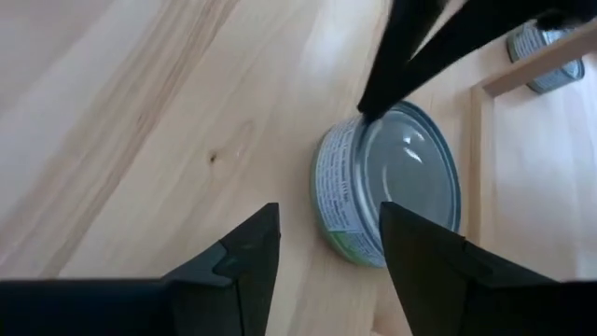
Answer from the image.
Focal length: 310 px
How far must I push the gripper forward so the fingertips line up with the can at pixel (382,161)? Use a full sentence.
Along the tool axis, the can at pixel (382,161) sits beyond the tool tip by 0.042 meters.
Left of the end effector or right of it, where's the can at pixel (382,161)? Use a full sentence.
Relative to the end effector, the can at pixel (382,161) falls on the right.
